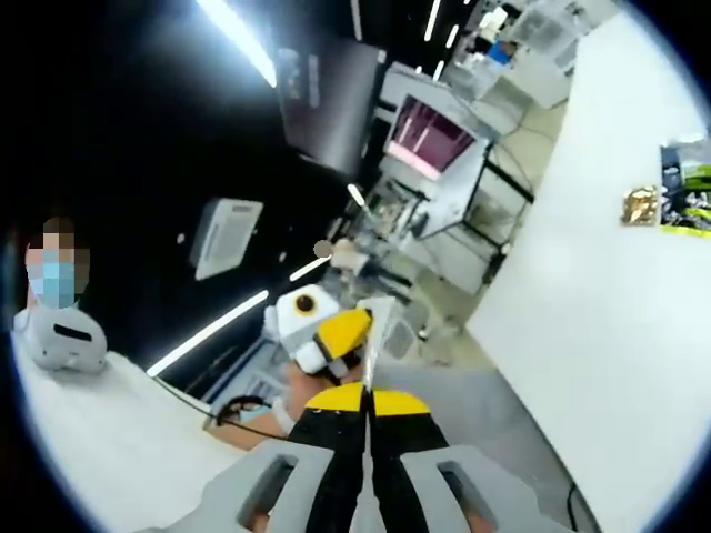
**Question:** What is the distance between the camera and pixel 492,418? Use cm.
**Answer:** 24.5 centimetres

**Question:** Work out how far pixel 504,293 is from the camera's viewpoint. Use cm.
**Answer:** 37.8 centimetres

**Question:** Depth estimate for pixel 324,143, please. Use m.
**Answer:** 0.748 metres

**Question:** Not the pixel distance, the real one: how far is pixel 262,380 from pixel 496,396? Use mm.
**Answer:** 5246 millimetres

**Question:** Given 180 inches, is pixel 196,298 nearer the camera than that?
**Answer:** yes

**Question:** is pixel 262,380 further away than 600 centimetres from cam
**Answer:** no

